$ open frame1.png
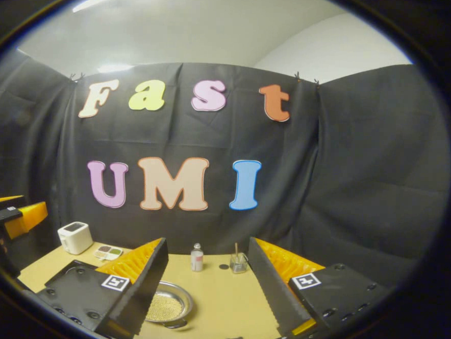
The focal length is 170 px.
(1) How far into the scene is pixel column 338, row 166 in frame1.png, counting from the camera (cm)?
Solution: approximately 74.5 centimetres
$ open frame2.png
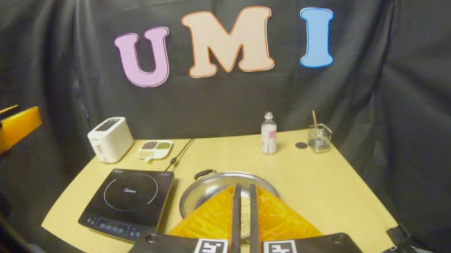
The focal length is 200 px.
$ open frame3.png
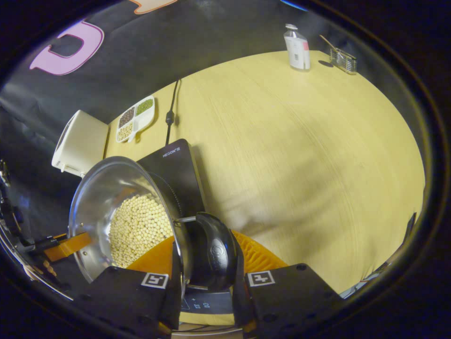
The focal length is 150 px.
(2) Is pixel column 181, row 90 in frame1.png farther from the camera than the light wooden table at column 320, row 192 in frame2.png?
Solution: yes
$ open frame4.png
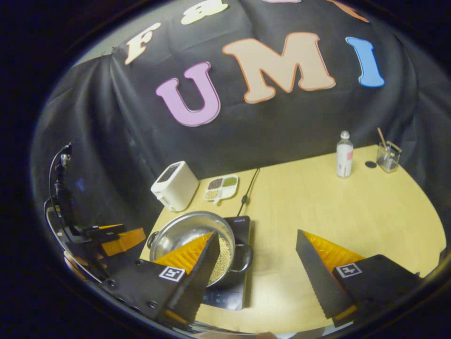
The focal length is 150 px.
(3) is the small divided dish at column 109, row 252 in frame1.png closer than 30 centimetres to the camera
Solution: no
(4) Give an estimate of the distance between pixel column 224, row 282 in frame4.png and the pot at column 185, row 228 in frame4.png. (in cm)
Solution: approximately 21.5 centimetres
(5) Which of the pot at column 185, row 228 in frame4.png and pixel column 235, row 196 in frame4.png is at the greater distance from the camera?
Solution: pixel column 235, row 196 in frame4.png
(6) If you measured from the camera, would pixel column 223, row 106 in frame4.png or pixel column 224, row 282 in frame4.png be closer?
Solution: pixel column 224, row 282 in frame4.png
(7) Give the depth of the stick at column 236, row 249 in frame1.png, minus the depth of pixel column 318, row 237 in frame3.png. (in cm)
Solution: 59.6 centimetres
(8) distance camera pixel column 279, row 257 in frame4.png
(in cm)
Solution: approximately 31.0 centimetres
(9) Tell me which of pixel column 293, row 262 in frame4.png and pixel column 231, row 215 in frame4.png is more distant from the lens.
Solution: pixel column 231, row 215 in frame4.png
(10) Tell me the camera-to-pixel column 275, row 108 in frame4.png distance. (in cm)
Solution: approximately 50.6 centimetres
